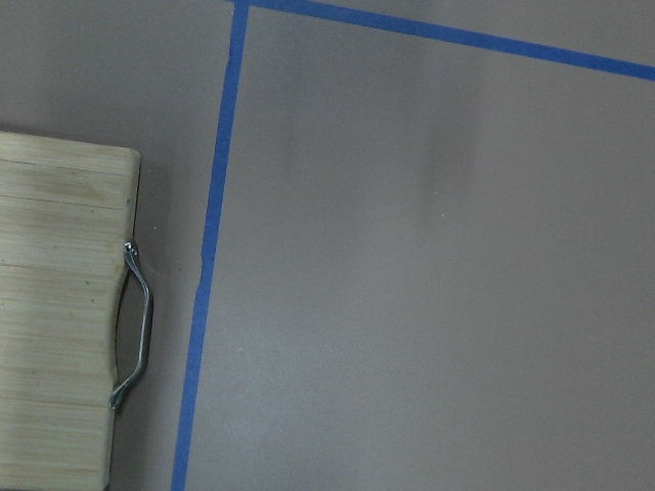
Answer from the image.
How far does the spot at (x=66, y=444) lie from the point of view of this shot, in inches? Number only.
12.8
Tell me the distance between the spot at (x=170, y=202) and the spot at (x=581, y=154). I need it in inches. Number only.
12.2
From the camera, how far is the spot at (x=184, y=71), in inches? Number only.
13.0
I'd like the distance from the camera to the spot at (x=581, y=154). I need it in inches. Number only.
14.3
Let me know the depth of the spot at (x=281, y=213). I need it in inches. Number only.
13.5
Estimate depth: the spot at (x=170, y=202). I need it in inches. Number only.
13.2
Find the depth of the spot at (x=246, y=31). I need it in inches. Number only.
13.1
